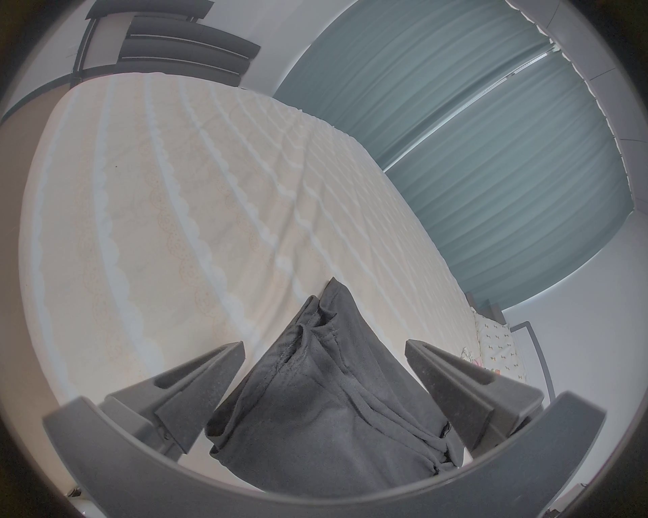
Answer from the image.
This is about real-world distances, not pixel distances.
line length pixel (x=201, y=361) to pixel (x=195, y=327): 6.7 cm.
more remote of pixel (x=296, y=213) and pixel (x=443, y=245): Pixel (x=443, y=245).
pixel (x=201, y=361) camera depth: 6.2 cm.
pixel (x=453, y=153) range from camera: 104.4 cm.
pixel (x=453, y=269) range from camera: 141.1 cm.
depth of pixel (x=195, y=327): 11.2 cm.
